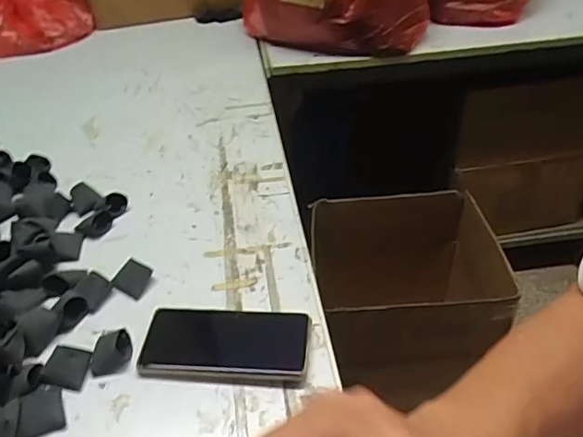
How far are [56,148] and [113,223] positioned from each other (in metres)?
0.218

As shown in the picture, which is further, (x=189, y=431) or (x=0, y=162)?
(x=0, y=162)

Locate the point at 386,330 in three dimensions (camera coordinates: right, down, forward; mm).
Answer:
(181, 213, 976)

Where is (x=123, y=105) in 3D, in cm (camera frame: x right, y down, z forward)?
(-29.2, -19.6, 88.7)

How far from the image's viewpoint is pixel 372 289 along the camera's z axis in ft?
4.391

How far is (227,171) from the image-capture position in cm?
74.7

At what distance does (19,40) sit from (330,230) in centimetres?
78.3

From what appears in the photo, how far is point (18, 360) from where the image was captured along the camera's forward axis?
49.3 cm

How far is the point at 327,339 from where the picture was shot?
0.515 metres

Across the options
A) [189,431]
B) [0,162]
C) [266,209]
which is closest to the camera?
[189,431]

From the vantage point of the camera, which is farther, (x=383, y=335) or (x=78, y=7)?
(x=78, y=7)

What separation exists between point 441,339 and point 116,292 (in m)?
0.673

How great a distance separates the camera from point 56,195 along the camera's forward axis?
2.231 ft

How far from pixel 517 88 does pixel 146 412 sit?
1.048m

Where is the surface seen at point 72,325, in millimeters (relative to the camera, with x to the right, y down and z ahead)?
(-227, 111, 530)

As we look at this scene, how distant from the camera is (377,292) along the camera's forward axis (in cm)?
135.5

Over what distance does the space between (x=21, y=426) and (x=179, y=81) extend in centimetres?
65.6

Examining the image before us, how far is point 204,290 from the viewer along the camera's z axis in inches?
22.19

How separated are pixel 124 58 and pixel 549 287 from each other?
1.327m

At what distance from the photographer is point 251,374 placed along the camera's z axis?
476 millimetres

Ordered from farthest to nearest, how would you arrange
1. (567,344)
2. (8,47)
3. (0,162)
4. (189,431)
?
(8,47), (0,162), (189,431), (567,344)

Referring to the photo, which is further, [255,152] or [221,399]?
[255,152]

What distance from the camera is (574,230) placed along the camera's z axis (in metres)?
1.484
